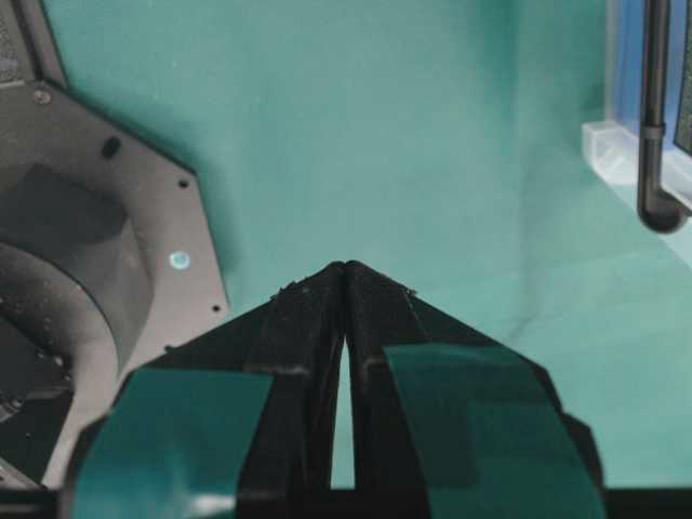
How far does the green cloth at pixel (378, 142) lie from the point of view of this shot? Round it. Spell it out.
thirty-eight centimetres
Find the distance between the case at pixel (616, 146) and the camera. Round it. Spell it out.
thirty-five centimetres
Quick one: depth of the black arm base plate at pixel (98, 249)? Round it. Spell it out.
thirty-seven centimetres
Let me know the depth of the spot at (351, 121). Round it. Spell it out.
thirty-seven centimetres
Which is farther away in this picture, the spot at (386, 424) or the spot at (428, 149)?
the spot at (428, 149)
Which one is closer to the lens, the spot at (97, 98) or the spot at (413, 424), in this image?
the spot at (413, 424)
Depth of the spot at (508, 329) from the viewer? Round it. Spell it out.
forty-five centimetres
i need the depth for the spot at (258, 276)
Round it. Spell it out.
forty-one centimetres
